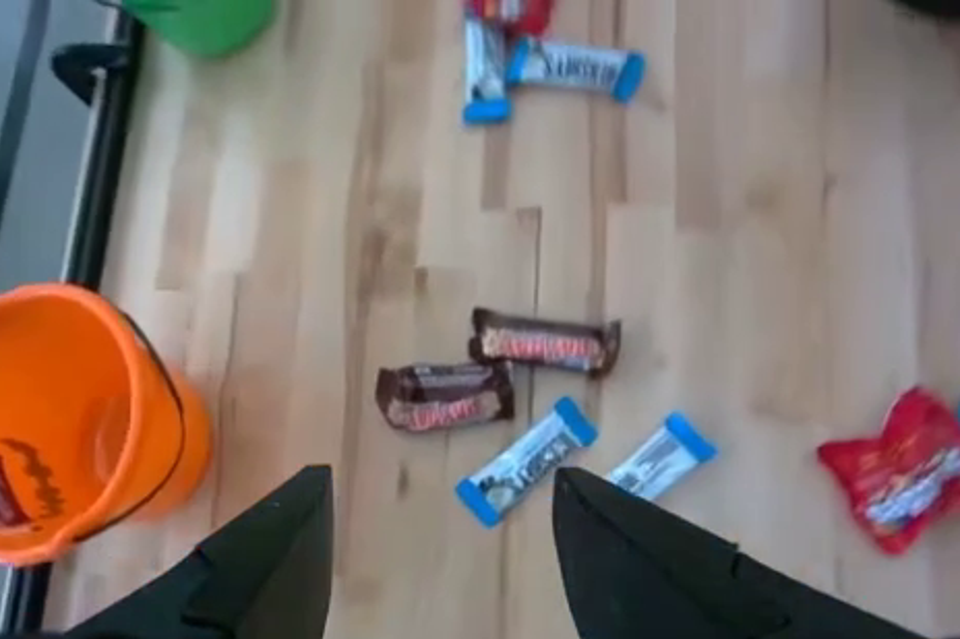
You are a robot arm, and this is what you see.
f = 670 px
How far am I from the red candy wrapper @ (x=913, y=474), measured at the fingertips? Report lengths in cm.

38 cm.

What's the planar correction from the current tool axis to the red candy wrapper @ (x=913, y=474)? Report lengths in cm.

Right 28 cm and down 12 cm.

